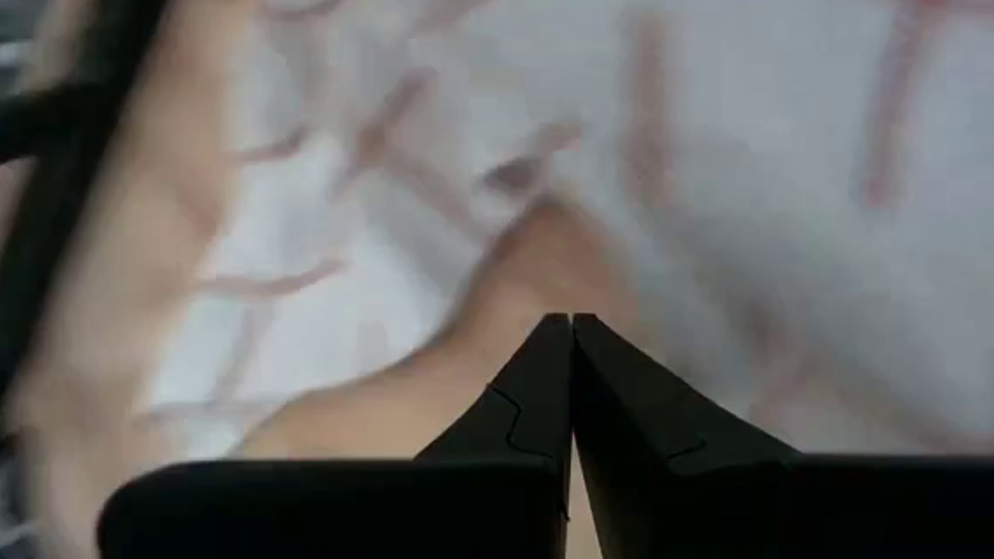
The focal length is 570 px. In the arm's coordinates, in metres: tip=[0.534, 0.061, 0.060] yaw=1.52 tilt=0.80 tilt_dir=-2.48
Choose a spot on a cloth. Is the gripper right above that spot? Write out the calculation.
Cloth: pixel (773, 102)
Going straight down, the gripper lands at: (677, 349)
Gap right in the picture ~ 0.031 m
Gap up in the picture ~ 0.062 m
Picture right, in the arm's axes = (cos(yaw), sin(yaw)) = (cos(1.52), sin(1.52)) = (0.051, 0.999)
Picture up, in the arm's axes = (-sin(yaw), cos(yaw)) = (-0.999, 0.051)
Move = gap right * picture right + gap up * picture up = 0.031 * (0.051, 0.999) + 0.062 * (-0.999, 0.051) = (-0.060, 0.034) m
Target = tip + move = (0.534, 0.061) + (-0.060, 0.034) = (0.474, 0.095) m
Distance to move = sqrt((-0.060)**2 + 0.034**2) = 0.069 m
Lined up (within 0.02 m)? 0.069 >= 0.02, so no
